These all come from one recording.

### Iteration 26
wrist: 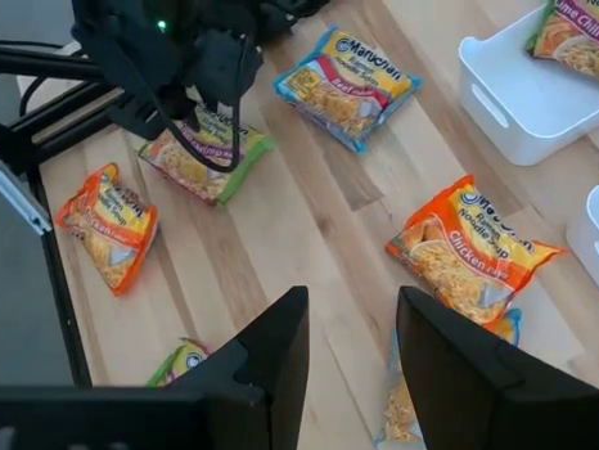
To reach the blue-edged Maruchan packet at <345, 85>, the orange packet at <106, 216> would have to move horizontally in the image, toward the right.

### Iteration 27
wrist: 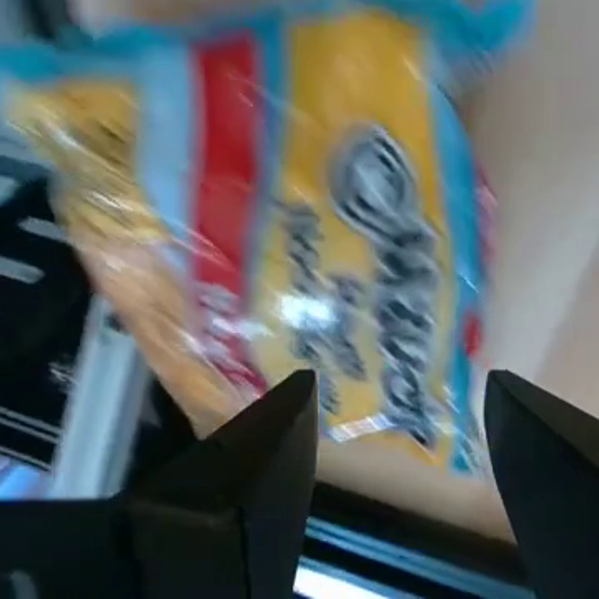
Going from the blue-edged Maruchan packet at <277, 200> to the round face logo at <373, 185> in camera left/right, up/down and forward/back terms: 0.019 metres to the right, 0.001 metres up and 0.007 metres back.
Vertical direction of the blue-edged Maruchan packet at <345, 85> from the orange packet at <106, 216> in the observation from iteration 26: up

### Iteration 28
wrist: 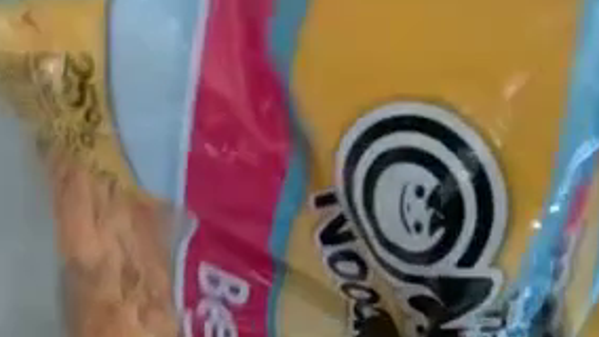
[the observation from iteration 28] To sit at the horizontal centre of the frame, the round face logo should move left.
